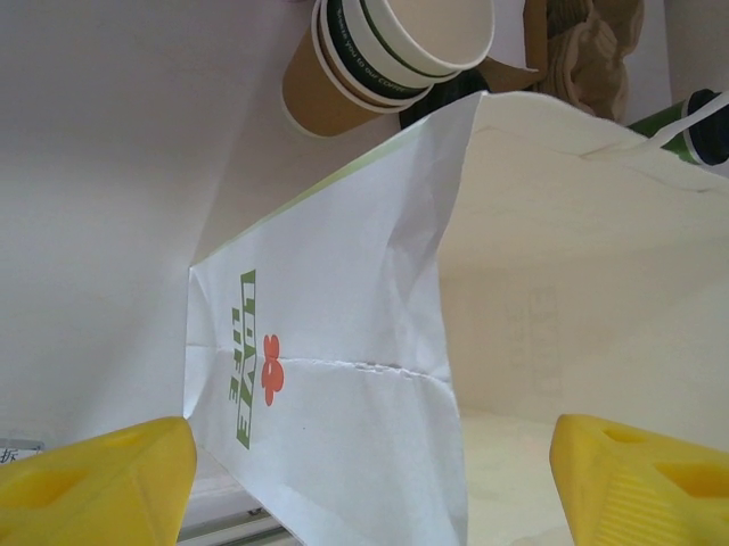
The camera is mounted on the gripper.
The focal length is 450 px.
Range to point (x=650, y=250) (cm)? about 24.6 centimetres
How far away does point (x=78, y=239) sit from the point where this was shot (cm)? about 27.1 centimetres
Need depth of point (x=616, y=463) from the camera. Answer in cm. about 7.1 centimetres
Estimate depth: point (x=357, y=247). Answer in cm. about 12.0 centimetres
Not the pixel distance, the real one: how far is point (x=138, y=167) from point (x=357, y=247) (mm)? about 234 millimetres
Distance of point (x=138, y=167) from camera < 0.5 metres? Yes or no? yes
